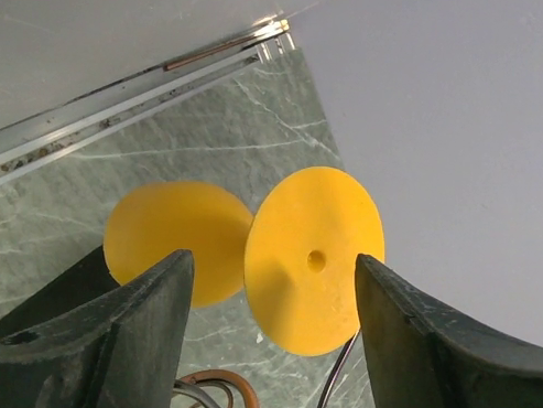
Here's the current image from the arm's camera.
The camera depth at the spot at pixel column 318, row 267 is 0.17 meters.
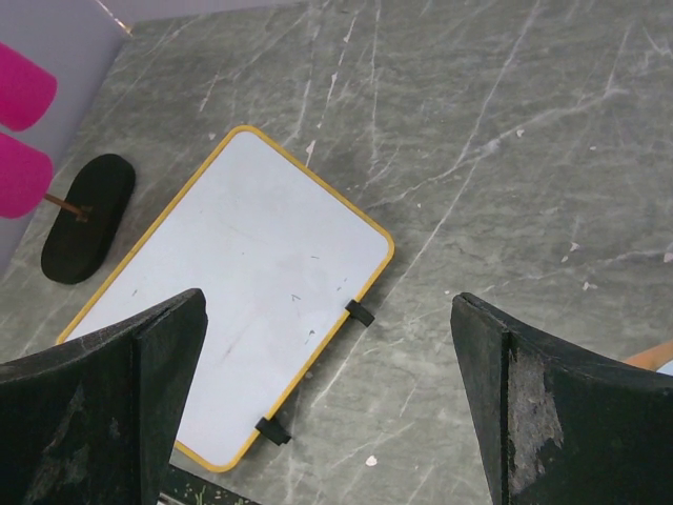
The camera depth at the spot at pixel column 421, row 413 is 0.40 meters.
